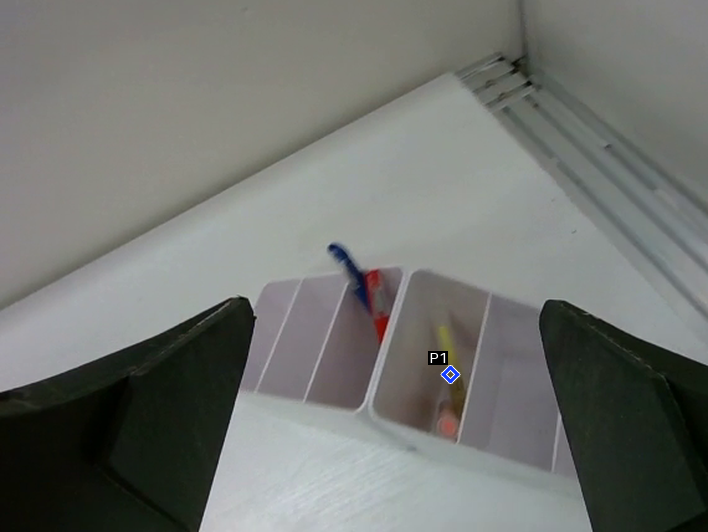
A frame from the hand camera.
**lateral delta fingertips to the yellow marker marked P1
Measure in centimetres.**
Right by 3.9 cm.

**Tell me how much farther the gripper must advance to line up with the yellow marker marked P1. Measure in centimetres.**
~7.3 cm.

